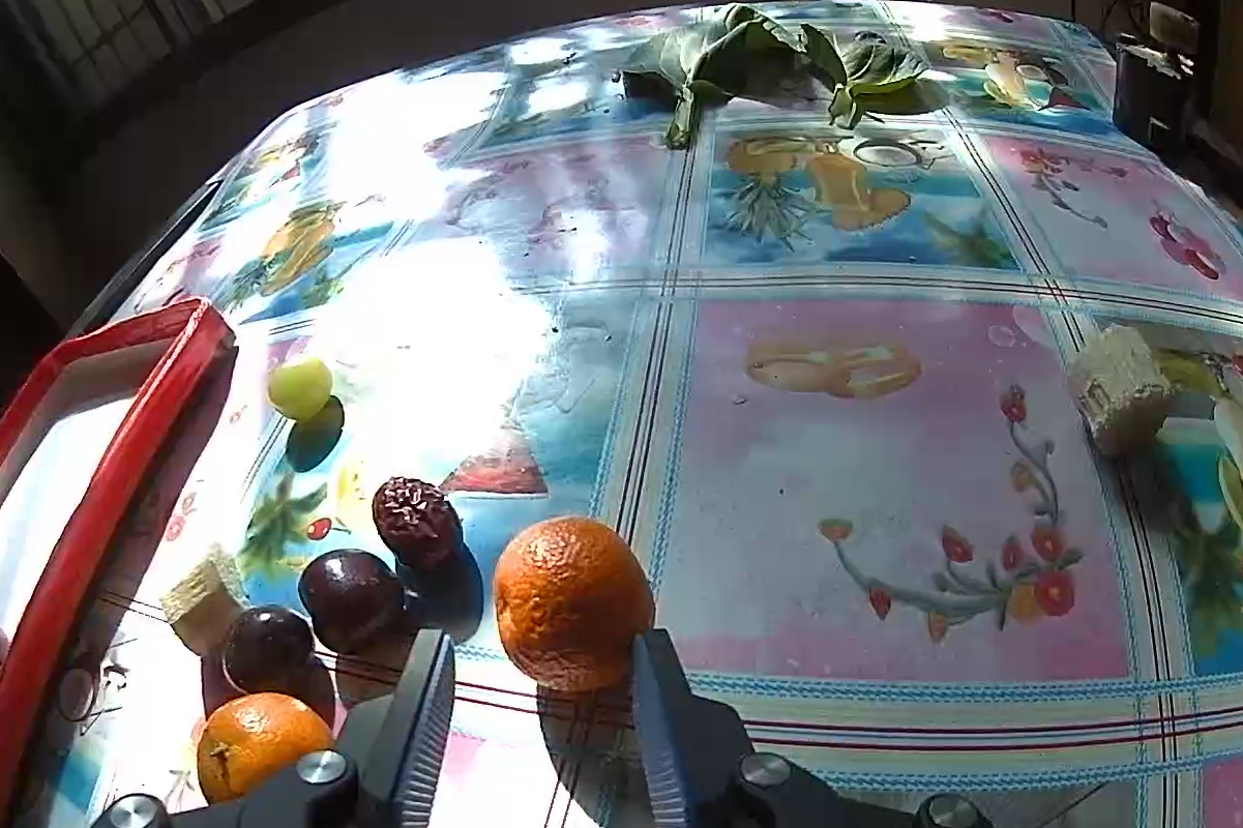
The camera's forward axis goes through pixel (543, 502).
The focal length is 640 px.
Question: Tell me the coordinates of the wrinkled date in the camera's frame of reference, where the axes are x right, y down, z forward, in centimeters.
Answer: (-3.1, 0.7, 16.3)

